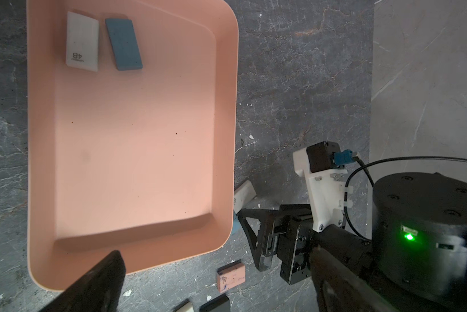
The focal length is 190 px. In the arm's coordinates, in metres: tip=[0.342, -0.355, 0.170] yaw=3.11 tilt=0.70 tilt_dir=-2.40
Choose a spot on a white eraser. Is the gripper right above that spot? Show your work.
White eraser: at (81, 42)
Going straight down, the gripper lands at: (152, 201)
Error right in the picture ≈ -0.066 m
Error up in the picture ≈ 0.149 m
Picture right, in the arm's axes = (cos(yaw), sin(yaw)) = (cos(3.11), sin(3.11)) = (-1.000, 0.032)
Picture up, in the arm's axes = (-sin(yaw), cos(yaw)) = (-0.032, -1.000)
Move = error right * picture right + error up * picture up = -0.066 * (-1.000, 0.032) + 0.149 * (-0.032, -1.000) = (0.061, -0.151) m
Goal = tip + move = (0.342, -0.355) + (0.061, -0.151) = (0.403, -0.506) m
Length of the move = sqrt(0.061^2 + (-0.151)^2) = 0.163 m
Lined up (within 0.02 m)? 0.163 >= 0.02, so no
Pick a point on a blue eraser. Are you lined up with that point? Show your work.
Blue eraser: at (123, 44)
Going straight down, the gripper lands at: (152, 201)
Error right in the picture ≈ -0.031 m
Error up in the picture ≈ 0.155 m
Picture right, in the arm's axes = (cos(yaw), sin(yaw)) = (cos(3.11), sin(3.11)) = (-1.000, 0.032)
Picture up, in the arm's axes = (-sin(yaw), cos(yaw)) = (-0.032, -1.000)
Move = error right * picture right + error up * picture up = -0.031 * (-1.000, 0.032) + 0.155 * (-0.032, -1.000) = (0.026, -0.156) m
Goal = tip + move = (0.342, -0.355) + (0.026, -0.156) = (0.368, -0.511) m
Length of the move = sqrt(0.026^2 + (-0.156)^2) = 0.158 m
Lined up (within 0.02 m)? 0.158 >= 0.02, so no
